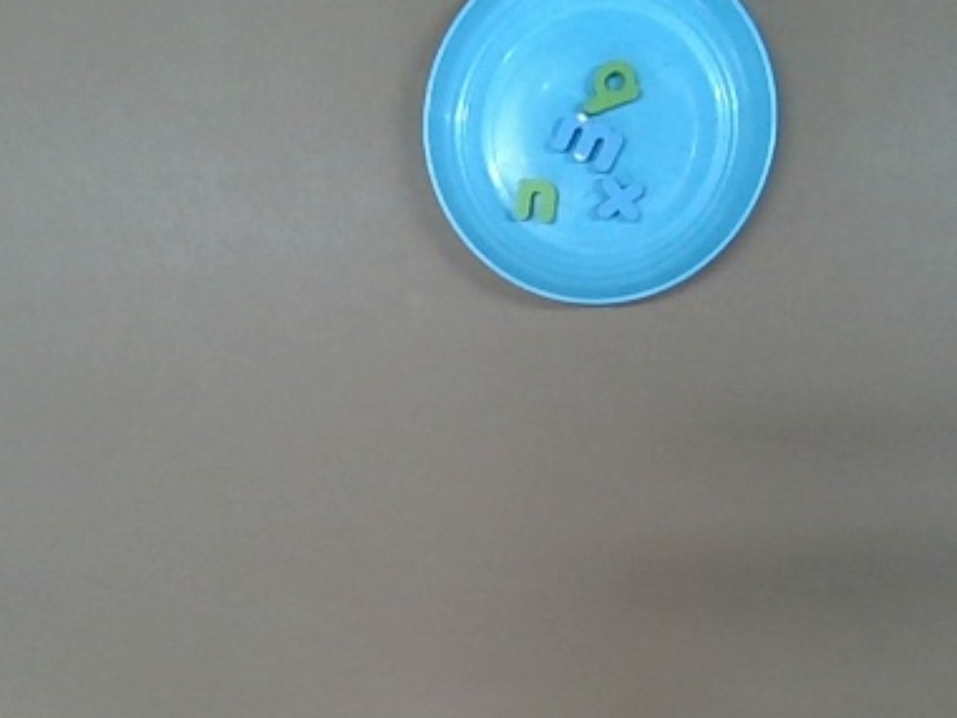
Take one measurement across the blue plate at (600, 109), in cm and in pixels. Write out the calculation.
True size ≈ 19.8 cm
Opposite edges: (424, 120), (774, 120)
Apparent size = 774 - 424 = 350 px
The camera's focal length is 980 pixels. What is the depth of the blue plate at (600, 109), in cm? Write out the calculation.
Depth = focal length * true size / apparent size = 980 * 19.8 / 350 = 55.4 cm
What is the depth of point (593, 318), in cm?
59.7
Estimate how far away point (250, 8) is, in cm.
56.9
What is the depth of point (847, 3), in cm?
55.4
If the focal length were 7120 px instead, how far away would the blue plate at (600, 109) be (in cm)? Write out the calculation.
Depth = focal length * true size / apparent size = 7120 * 19.8 / 350 = 402.8 cm
